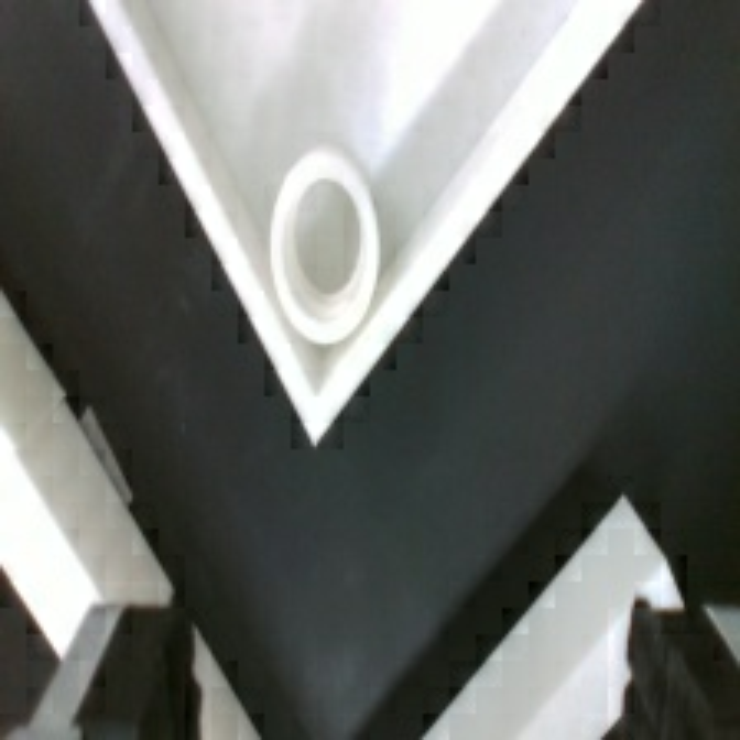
What distance separates the spot at pixel (454, 447) from the camera (inches)? Just the number. 7.8
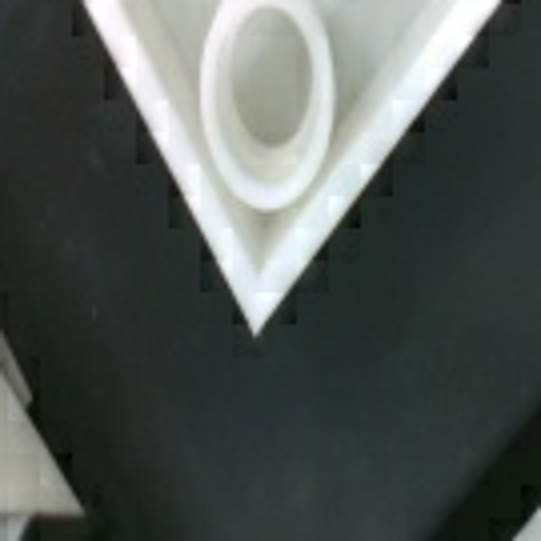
What distance separates the spot at pixel (250, 38) from the camera (inches)? Just the number. 7.0
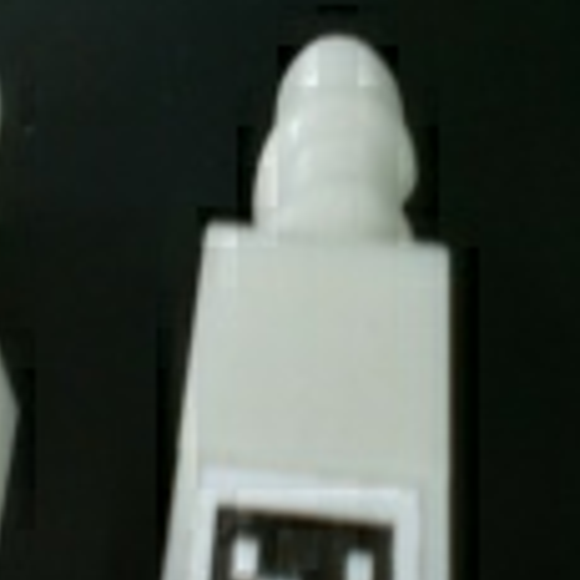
What distance separates the spot at pixel (143, 269) from the camera (inches)? Just the number. 5.4
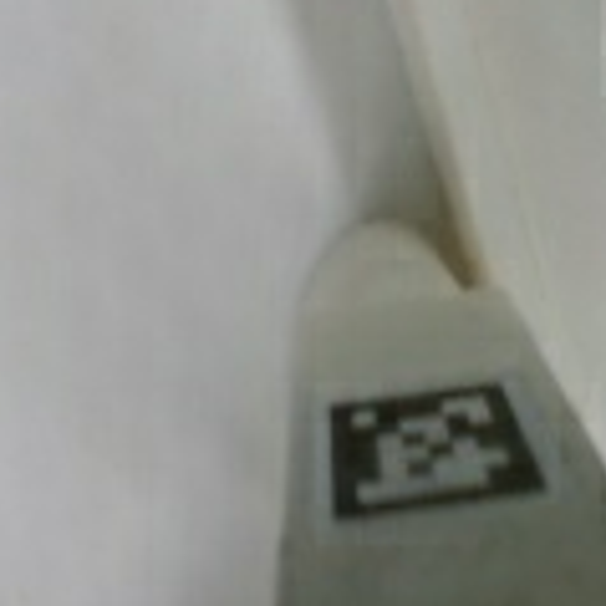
What distance separates the spot at pixel (430, 129) from the camera (inches)? Just the number. 5.2
